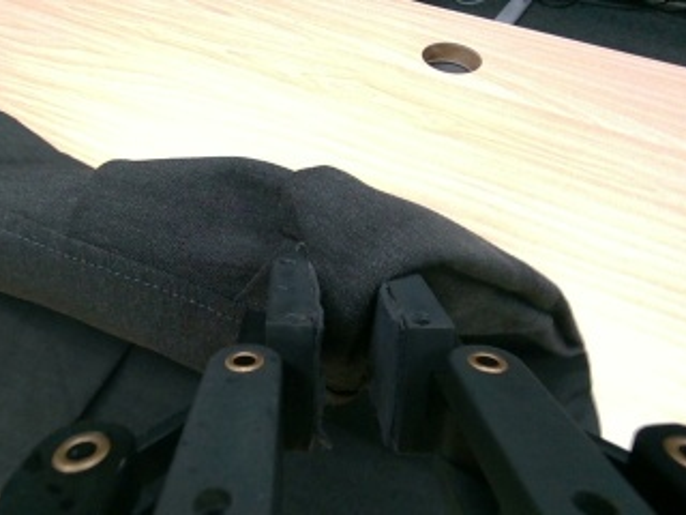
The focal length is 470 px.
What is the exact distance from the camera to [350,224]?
0.117m

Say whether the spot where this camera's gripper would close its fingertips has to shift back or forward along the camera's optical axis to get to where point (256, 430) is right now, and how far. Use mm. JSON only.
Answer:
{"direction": "back", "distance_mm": 57}

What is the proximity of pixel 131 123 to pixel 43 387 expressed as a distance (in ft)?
0.664

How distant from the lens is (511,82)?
390 millimetres

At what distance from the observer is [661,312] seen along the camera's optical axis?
0.862ft

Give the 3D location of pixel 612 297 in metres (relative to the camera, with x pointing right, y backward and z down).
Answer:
(0.145, -0.266, 0.021)

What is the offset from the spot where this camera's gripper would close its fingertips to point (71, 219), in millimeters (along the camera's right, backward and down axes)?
(-94, -44, -20)

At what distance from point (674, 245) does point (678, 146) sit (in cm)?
10.2

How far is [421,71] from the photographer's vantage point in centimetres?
39.0

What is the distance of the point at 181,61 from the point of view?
14.79 inches

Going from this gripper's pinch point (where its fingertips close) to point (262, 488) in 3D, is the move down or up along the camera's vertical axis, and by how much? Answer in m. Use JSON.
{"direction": "down", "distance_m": 0.017}

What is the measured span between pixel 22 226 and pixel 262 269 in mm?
100

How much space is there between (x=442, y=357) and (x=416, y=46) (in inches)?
15.55

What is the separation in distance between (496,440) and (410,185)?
0.854 ft

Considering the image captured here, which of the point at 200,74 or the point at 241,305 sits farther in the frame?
the point at 200,74

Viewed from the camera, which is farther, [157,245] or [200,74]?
[200,74]

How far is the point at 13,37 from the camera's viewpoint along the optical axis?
1.248ft

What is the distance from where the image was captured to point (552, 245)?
0.935ft

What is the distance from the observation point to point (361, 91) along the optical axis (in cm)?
36.7

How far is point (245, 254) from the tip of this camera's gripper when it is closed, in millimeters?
38

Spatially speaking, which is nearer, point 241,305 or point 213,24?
point 241,305

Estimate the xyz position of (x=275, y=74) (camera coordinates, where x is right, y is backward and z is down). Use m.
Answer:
(-0.055, -0.374, -0.149)

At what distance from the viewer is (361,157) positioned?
31.9 cm

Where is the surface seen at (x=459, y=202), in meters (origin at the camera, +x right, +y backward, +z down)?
(0.072, -0.301, -0.034)

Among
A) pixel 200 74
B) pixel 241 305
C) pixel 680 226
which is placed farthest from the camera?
pixel 200 74

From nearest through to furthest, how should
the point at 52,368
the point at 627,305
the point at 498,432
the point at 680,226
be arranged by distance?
1. the point at 498,432
2. the point at 52,368
3. the point at 627,305
4. the point at 680,226

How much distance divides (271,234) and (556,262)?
0.200 meters
